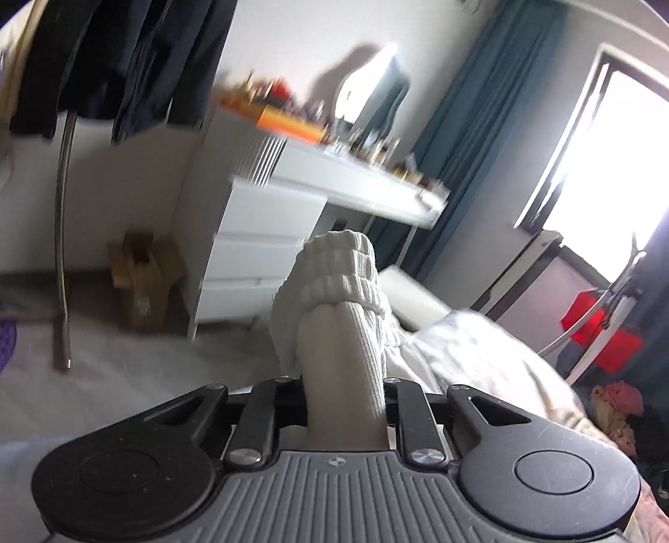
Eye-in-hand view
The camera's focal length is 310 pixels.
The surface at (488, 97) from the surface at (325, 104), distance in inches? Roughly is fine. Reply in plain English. The surface at (488, 97) and the surface at (325, 104) are 38 inches apart.
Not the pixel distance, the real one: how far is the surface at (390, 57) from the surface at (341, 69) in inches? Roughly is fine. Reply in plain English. The straight-line distance between the surface at (390, 57) and the surface at (341, 69) is 10 inches.
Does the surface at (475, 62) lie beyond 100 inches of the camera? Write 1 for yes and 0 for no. 0
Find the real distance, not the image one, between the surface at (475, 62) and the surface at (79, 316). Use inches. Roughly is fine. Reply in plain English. The estimated distance from the surface at (79, 316) to the surface at (475, 62) is 91 inches.
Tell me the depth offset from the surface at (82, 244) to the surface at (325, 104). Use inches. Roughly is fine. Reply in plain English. From the viewpoint, the surface at (325, 104) is farther than the surface at (82, 244) by approximately 11 inches.
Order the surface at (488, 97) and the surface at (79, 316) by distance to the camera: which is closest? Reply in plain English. Of the surface at (488, 97) and the surface at (79, 316), the camera is closer to the surface at (79, 316).
